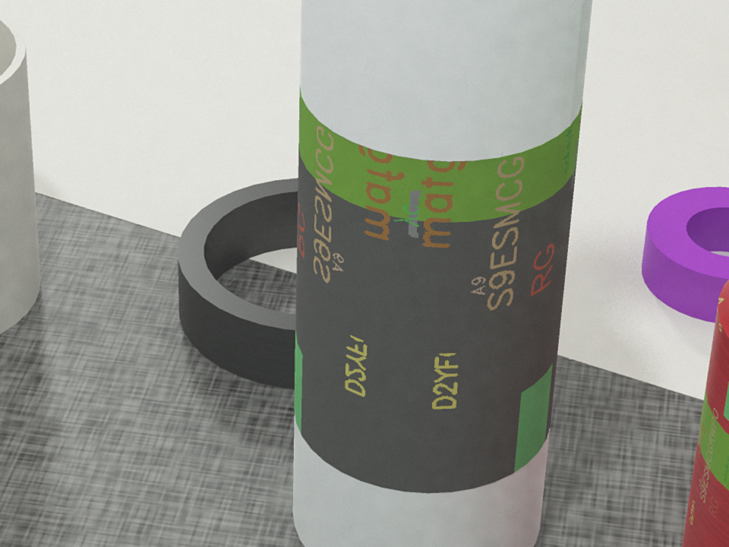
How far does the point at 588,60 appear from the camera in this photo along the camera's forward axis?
0.919m

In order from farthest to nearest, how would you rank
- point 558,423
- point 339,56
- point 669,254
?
point 669,254 > point 558,423 > point 339,56

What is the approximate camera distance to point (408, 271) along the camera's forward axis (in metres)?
0.584

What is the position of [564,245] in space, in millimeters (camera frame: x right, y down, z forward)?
(55, -8, 608)

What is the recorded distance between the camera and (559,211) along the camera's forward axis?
594mm

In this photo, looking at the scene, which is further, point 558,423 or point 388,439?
point 558,423

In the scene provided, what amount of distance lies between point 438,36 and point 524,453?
5.71 inches

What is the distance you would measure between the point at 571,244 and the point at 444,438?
205 mm

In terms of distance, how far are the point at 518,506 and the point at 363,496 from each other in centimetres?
4.7

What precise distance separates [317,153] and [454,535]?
125mm

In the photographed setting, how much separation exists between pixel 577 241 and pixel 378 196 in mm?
244

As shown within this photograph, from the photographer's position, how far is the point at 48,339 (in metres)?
0.747

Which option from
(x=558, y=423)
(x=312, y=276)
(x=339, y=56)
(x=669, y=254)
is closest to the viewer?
(x=339, y=56)

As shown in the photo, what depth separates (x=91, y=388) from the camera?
2.382 ft

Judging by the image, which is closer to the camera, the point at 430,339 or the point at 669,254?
the point at 430,339

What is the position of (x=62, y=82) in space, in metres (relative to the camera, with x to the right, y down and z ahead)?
(-0.122, -0.077, 0.891)

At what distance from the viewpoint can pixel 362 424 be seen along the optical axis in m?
0.618

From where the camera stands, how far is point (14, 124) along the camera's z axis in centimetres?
71.7

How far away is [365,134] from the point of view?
0.566 m

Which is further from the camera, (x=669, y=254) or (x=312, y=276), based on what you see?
(x=669, y=254)

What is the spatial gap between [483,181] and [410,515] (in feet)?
0.370

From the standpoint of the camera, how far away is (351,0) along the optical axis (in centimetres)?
55.0

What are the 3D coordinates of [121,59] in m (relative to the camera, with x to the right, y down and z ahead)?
(-0.100, -0.088, 0.908)
